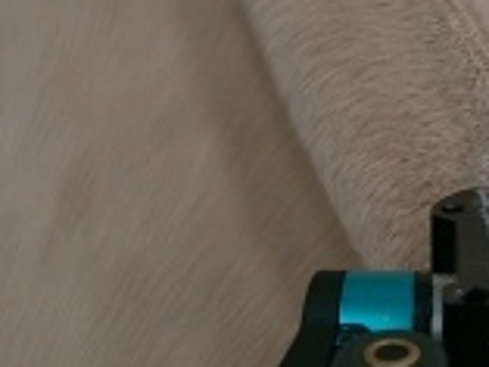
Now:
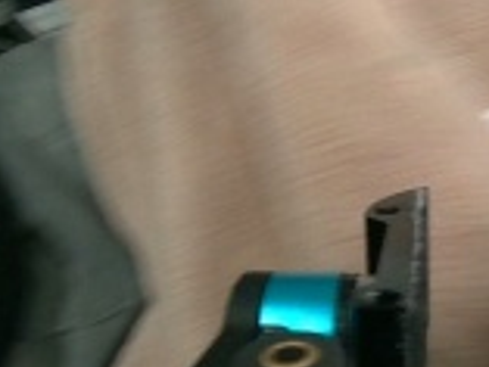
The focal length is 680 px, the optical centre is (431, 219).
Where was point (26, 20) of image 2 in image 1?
out of view
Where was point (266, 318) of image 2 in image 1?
on the gripper
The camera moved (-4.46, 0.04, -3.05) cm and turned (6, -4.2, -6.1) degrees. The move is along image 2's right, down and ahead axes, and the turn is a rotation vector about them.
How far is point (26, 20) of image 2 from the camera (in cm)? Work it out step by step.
Match in image 1: out of view, so can't triangulate
Estimated depth ≈ 120.8 cm
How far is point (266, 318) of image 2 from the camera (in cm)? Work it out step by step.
Match in image 1: it moves with the camera, so can't triangulate
Estimated depth ≈ 7.8 cm
